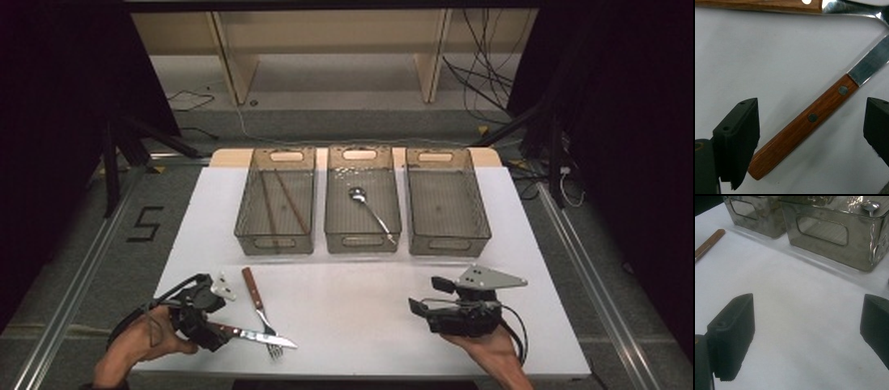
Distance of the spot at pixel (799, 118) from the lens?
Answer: 12.5 centimeters.
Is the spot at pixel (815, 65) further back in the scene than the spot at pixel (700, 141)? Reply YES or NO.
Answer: YES.
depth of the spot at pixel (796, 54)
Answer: 12.8 centimeters.
